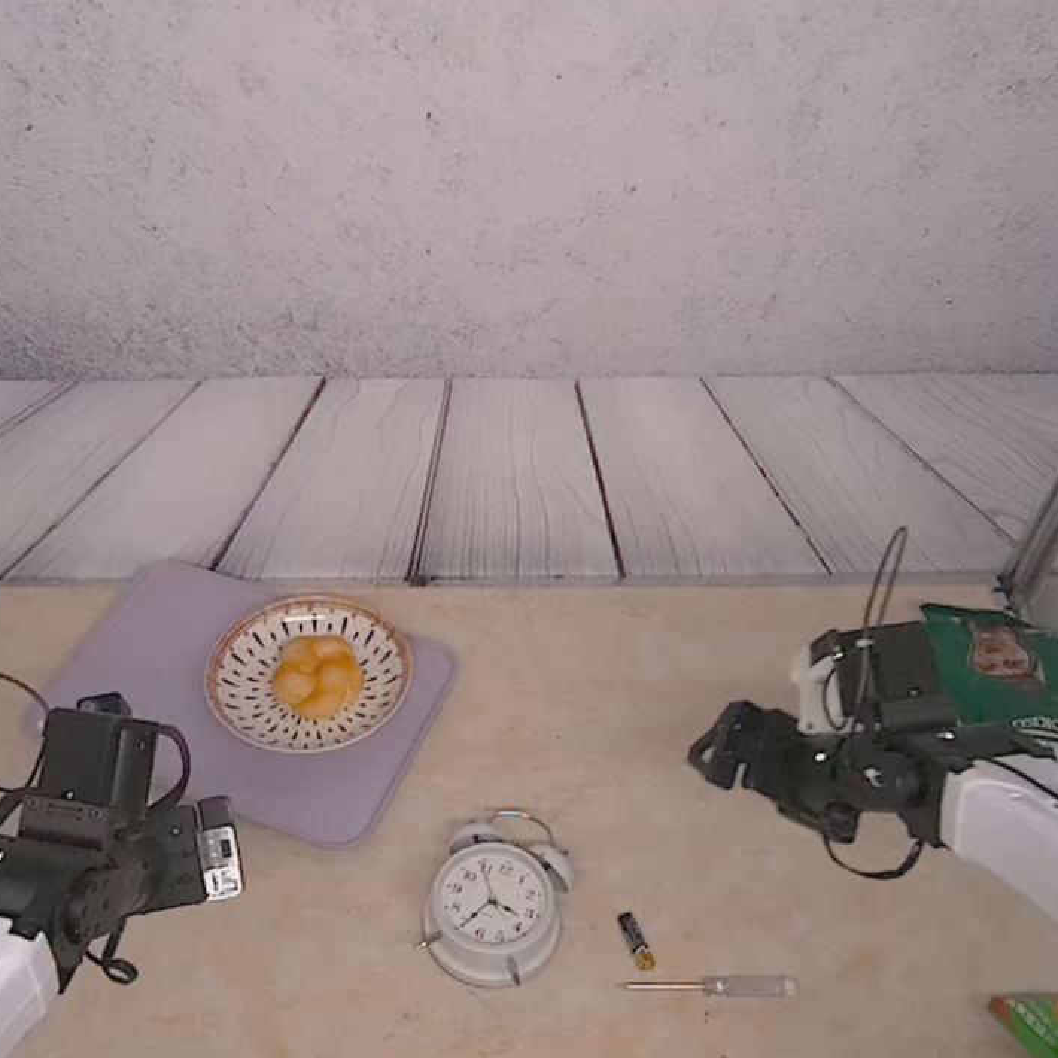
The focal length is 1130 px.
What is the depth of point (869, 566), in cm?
126.4
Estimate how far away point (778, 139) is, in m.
0.91
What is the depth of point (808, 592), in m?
1.24
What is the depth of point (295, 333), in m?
1.05
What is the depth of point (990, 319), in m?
1.03
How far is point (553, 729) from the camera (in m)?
1.11
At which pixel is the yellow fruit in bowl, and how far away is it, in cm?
(321, 677), 110.6 cm
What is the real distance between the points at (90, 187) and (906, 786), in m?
0.79
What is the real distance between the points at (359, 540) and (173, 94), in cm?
48.2
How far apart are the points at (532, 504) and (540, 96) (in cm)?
41.1
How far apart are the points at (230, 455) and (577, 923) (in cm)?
57.2
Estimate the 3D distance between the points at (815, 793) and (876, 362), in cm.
48.6
